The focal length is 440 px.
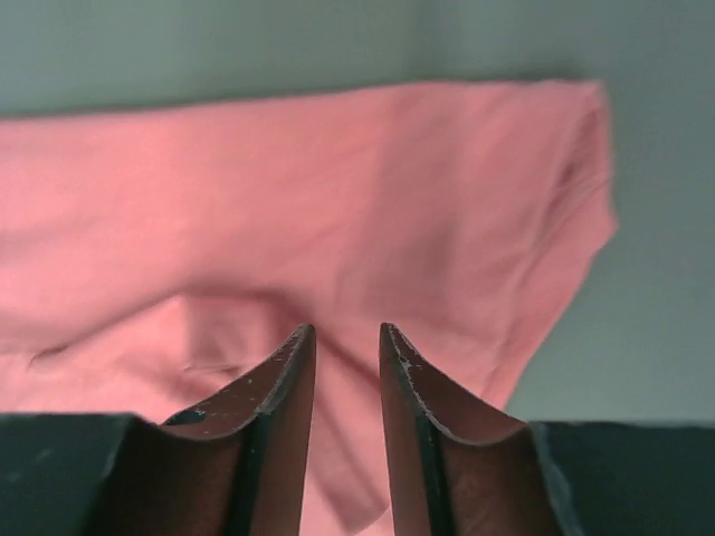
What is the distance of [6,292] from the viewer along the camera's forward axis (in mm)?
213

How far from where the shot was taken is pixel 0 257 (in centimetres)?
20.6

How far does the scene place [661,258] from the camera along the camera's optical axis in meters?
0.155

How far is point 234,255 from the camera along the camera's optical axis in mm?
180

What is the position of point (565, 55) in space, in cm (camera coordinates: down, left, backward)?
(-7.0, -6.8, -14.1)

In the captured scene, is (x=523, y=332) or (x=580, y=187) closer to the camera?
(x=580, y=187)

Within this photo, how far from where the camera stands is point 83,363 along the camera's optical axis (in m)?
0.212

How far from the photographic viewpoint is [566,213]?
14.9cm

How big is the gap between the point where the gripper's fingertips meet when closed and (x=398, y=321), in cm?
3.1

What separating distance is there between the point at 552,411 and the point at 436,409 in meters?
0.129

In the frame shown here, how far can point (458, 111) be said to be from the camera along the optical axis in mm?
148

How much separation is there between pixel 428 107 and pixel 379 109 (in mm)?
17

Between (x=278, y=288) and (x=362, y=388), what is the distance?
53 mm

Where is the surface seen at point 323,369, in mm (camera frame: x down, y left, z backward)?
(39, 14, -177)

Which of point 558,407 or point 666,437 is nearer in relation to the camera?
point 666,437

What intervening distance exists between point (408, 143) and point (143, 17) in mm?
110

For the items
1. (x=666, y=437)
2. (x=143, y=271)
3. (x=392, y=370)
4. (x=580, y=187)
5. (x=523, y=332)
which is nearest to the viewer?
(x=666, y=437)

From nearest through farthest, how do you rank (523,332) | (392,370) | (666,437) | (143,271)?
(666,437)
(392,370)
(523,332)
(143,271)

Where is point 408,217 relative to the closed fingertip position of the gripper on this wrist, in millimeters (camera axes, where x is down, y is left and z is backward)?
(-40, -22, -12)

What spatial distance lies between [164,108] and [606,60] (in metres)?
0.158

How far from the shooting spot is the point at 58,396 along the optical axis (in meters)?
0.231

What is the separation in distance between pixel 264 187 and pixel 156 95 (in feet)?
0.187

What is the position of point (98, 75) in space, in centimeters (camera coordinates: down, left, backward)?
(-7.8, 10.3, -17.2)

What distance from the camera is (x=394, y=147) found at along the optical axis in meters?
0.154

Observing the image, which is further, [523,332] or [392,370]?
[523,332]

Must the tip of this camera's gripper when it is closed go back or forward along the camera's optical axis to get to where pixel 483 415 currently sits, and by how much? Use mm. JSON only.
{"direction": "back", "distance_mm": 74}

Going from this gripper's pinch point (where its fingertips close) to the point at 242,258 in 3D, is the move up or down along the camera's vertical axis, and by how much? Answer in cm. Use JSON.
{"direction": "up", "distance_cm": 2.6}
